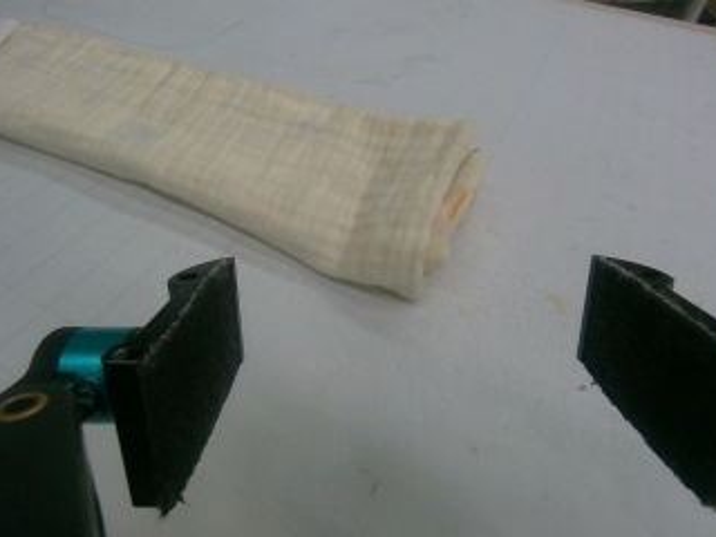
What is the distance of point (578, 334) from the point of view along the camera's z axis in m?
0.177

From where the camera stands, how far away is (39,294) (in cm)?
18.3

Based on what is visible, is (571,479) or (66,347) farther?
(571,479)

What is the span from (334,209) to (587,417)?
11.6 centimetres

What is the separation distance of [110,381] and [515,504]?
119 millimetres

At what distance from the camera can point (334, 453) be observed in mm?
147

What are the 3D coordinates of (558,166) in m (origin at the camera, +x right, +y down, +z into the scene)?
(0.101, -0.051, 0.244)

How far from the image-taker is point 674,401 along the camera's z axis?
0.076m

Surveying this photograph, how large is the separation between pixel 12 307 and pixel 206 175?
8.7 centimetres

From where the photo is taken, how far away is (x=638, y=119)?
27.5 cm

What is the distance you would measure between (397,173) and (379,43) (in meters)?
0.174

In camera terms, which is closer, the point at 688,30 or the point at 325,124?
the point at 325,124

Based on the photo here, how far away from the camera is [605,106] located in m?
0.284

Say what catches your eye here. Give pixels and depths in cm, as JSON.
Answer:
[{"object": "cloth", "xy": [211, 146], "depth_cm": 21.5}]

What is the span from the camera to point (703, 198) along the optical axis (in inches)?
9.09

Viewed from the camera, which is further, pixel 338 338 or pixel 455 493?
pixel 338 338

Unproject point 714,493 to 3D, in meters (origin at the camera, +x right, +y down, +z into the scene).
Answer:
(0.051, 0.032, 0.068)

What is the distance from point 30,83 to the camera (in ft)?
0.808
